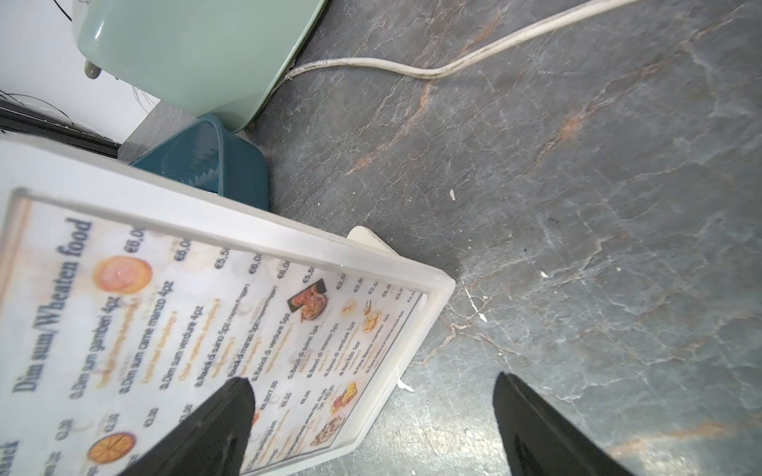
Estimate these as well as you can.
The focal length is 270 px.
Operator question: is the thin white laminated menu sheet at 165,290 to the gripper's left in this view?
Yes.
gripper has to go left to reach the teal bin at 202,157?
Yes.
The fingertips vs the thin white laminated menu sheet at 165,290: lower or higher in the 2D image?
Lower.
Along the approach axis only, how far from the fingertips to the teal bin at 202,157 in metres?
About 0.312 metres.
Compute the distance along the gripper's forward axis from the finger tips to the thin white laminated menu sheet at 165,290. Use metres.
About 0.017 metres.
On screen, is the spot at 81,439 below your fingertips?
Yes.
